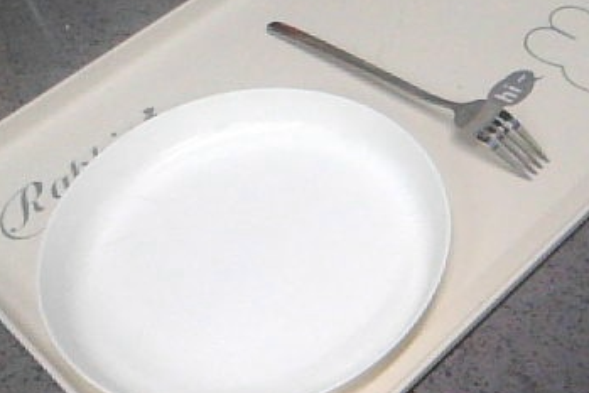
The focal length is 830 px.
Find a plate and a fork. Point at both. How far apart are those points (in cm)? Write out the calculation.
Plate: at (243, 255), depth ≈ 37.9 cm
Fork: at (483, 120), depth ≈ 39.8 cm
Offset in the image plane ≈ 13.0 cm
Depth offset = 39.8 - 37.9 = 1.9 cm
Straight-line distance = √(offset in the image plane² + depth offset²) = √(13.0² + 1.9²) = 13.1 cm
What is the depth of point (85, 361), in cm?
34.1
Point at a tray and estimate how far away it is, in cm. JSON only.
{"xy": [532, 19], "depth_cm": 46.0}
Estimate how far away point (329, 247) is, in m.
0.377
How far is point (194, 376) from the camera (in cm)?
34.4
